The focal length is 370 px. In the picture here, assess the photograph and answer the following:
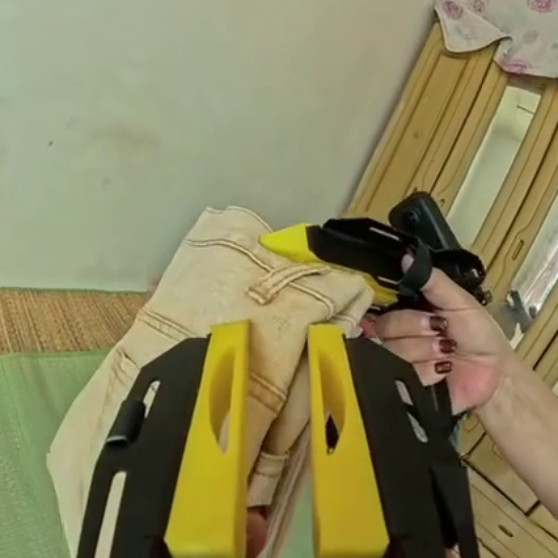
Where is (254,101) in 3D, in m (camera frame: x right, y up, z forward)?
(-0.074, 0.556, 1.092)

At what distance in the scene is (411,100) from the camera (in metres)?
1.473

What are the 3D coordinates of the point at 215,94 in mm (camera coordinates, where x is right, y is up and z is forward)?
(-179, 534, 997)

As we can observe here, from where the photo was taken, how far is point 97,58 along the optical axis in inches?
28.96

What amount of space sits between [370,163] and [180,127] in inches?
36.10

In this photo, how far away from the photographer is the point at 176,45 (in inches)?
33.28

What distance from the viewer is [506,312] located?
48.90 inches

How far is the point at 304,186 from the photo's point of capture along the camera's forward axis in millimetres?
1421

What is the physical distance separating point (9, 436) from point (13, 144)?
2.093 feet

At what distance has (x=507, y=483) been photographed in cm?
116.7

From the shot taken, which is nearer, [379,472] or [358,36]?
[379,472]

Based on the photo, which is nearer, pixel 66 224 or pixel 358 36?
pixel 66 224

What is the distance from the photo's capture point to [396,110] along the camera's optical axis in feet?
4.980

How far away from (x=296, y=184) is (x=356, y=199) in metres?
0.369

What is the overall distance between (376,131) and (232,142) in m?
0.740

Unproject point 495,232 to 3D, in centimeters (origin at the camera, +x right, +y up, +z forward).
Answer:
(81.7, 20.0, 126.2)

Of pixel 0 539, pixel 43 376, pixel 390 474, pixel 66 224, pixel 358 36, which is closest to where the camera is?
pixel 390 474

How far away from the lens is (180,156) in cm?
102.2

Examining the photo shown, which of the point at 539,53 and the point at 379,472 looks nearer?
the point at 379,472

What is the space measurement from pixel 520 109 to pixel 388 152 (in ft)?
1.940

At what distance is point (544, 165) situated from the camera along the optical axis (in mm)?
1144

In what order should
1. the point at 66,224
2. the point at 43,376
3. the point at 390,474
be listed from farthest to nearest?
the point at 66,224 → the point at 43,376 → the point at 390,474

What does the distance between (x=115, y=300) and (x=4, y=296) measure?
1.086 feet
